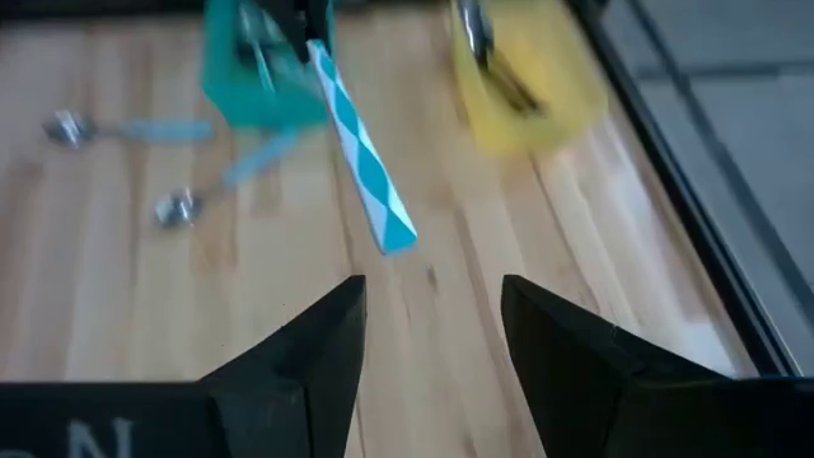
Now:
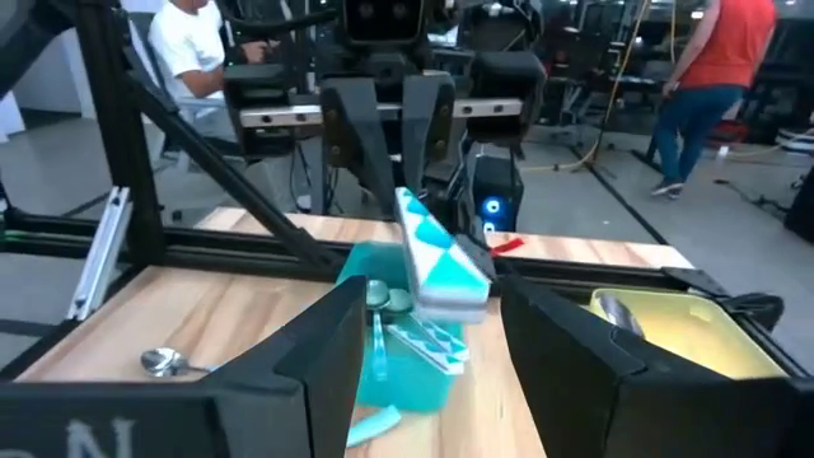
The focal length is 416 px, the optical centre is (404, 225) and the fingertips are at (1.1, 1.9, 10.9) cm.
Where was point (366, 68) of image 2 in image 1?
out of view
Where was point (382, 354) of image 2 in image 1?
[268, 87]
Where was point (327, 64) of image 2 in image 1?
out of view
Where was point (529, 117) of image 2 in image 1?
out of view
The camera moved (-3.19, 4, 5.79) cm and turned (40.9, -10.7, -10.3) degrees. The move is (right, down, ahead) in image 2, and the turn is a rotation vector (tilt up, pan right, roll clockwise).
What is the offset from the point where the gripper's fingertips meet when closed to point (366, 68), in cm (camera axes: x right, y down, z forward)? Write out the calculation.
In image 1: out of view, so can't triangulate
Depth ≈ 23.9 cm
Right of the camera = (x − centre x) × depth ÷ focal length = (366 − 404) × 23.9 ÷ 416 = -2.2 cm
Down from the camera = (y − centre y) × depth ÷ focal length = (68 − 225) × 23.9 ÷ 416 = -9.0 cm
Offset = (right, down, depth) − fingertips = (-2.2, -9.0, 23.9) − (1.1, 1.9, 10.9) = (-3.3, -10.9, 13.0) cm
Between the fingers? no
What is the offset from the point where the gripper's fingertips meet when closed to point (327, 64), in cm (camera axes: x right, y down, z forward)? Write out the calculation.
In image 1: out of view, so can't triangulate
Depth ≈ 24.2 cm
Right of the camera = (x − centre x) × depth ÷ focal length = (327 − 404) × 24.2 ÷ 416 = -4.5 cm
Down from the camera = (y − centre y) × depth ÷ focal length = (64 − 225) × 24.2 ÷ 416 = -9.4 cm
Offset = (right, down, depth) − fingertips = (-4.5, -9.4, 24.2) − (1.1, 1.9, 10.9) = (-5.6, -11.3, 13.3) cm
Between the fingers? no
